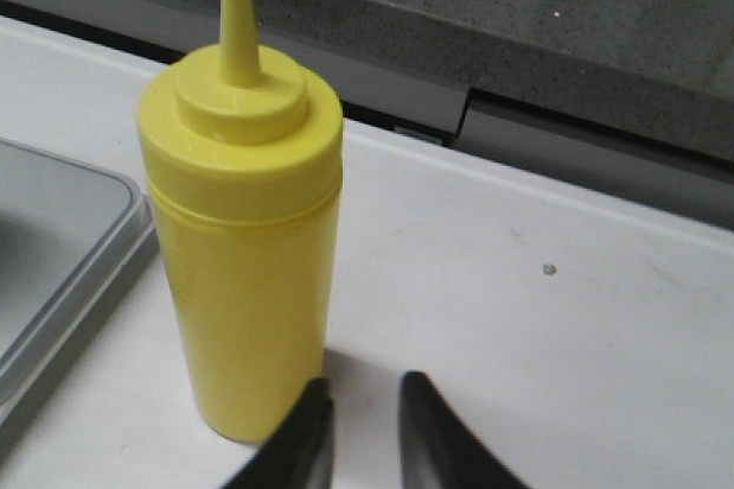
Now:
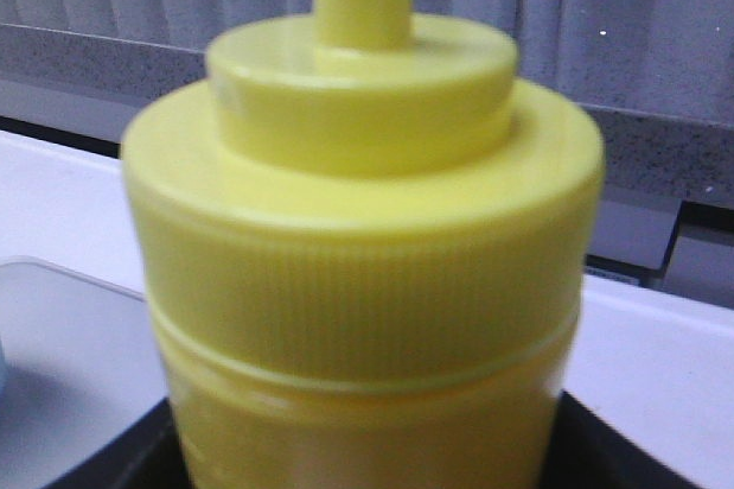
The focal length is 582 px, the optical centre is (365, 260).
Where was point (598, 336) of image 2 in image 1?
[406, 183]
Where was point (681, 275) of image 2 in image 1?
[469, 137]
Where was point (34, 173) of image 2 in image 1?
out of view
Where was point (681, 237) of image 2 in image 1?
[469, 110]
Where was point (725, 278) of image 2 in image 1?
[495, 140]
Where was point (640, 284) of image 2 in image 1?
[442, 144]
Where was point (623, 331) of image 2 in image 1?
[423, 179]
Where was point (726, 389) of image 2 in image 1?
[480, 216]
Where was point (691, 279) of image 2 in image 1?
[475, 140]
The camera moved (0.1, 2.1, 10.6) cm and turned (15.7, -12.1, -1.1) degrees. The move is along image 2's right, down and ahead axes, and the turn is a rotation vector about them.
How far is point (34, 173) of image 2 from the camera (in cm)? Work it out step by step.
Same point in image 1: out of view, so can't triangulate
Depth ≈ 44.8 cm
